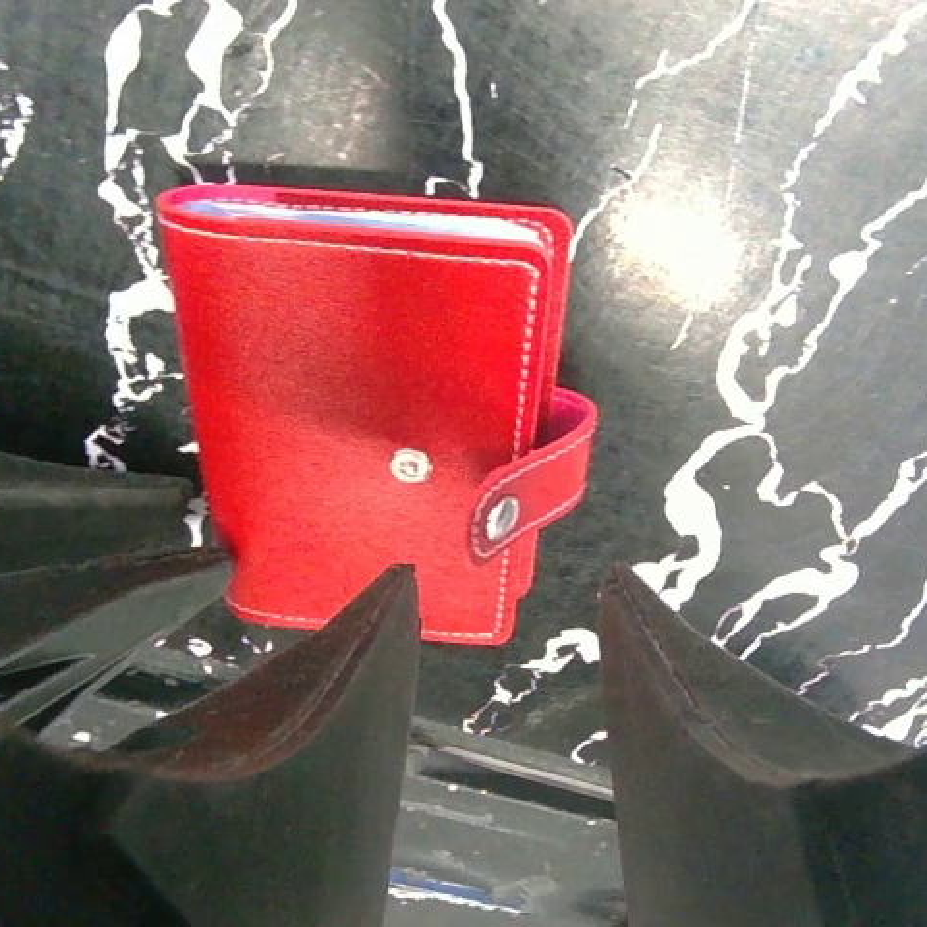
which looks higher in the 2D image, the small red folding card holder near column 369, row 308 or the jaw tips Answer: The small red folding card holder near column 369, row 308 is higher in the 2D image.
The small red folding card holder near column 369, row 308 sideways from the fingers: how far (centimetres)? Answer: It's 2.6 cm left.
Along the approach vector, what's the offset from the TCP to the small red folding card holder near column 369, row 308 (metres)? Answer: Something like 0.045 m.
